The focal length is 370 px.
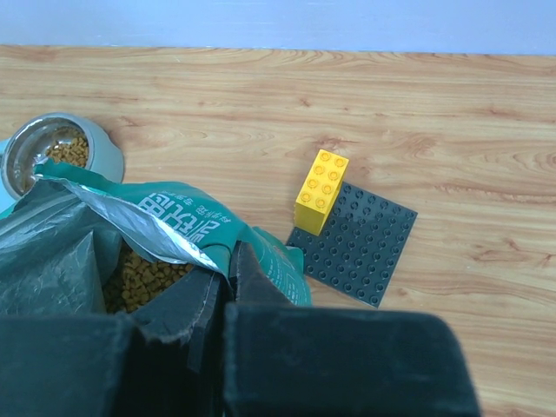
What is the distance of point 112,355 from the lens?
33 mm

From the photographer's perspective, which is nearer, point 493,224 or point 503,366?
point 503,366

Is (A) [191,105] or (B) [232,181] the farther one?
(A) [191,105]

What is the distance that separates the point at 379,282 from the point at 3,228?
39.7cm

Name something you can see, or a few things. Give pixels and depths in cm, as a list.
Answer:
- yellow brick [321,192]: 38.1 cm
- black studded plate [354,248]: 46.3 cm

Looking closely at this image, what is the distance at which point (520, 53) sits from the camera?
0.534m

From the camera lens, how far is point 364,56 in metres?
0.547

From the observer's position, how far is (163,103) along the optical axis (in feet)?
1.777

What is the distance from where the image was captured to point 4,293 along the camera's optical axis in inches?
5.61

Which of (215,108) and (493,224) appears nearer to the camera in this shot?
(493,224)

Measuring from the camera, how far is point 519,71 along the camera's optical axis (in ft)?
1.734

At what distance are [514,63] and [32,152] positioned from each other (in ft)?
2.212

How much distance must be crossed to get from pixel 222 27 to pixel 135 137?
201 mm

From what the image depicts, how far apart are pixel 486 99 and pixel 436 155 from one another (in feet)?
0.352

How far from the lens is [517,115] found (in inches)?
20.14

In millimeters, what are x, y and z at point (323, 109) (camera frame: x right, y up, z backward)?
(62, 137, -527)

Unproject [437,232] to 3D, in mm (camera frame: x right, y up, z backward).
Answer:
(192, -29, -474)

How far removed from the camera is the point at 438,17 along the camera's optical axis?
18.99 inches
